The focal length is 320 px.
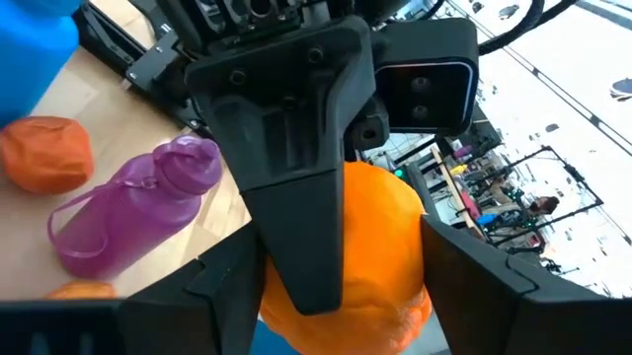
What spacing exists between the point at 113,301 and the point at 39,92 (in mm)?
352

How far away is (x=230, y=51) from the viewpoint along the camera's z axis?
0.331 feet

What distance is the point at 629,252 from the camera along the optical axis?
297.2cm

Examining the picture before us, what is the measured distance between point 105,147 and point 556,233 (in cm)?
413.5

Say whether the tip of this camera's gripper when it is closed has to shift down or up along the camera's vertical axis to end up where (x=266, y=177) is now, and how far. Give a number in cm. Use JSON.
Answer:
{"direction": "up", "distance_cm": 1.8}

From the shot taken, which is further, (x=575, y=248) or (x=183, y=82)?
(x=575, y=248)

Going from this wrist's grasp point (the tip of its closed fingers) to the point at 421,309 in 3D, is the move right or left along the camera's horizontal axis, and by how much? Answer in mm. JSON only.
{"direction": "right", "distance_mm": 22}

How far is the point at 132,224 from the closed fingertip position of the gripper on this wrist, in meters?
0.21

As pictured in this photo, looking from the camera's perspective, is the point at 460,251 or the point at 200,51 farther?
the point at 200,51

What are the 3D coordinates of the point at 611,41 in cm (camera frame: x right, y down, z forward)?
(336.6, -150.6, 360.4)

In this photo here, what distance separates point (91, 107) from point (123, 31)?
15.1cm

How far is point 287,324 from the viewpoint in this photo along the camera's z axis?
9.7 centimetres

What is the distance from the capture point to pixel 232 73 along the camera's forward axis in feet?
0.33

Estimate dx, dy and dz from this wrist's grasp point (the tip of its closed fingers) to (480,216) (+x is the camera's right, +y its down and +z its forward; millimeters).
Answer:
(1625, 392, 3032)

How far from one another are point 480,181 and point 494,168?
0.809ft

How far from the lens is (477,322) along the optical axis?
0.235ft

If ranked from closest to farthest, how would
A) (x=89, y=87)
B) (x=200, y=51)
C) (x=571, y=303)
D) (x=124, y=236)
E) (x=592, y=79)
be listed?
(x=571, y=303), (x=200, y=51), (x=124, y=236), (x=89, y=87), (x=592, y=79)

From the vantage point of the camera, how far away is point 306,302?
87 millimetres

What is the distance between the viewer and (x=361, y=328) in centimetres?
9.1

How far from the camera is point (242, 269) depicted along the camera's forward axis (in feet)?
0.25

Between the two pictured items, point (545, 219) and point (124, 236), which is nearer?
point (124, 236)

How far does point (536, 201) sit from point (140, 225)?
3.96 metres

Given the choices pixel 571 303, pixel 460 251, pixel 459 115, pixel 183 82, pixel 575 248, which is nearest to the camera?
pixel 571 303

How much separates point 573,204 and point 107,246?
420.7 centimetres

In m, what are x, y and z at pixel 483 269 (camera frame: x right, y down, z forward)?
(0.037, 0.021, 0.069)

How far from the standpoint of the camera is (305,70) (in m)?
0.10

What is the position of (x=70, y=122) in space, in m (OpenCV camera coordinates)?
(-0.228, -0.049, 0.296)
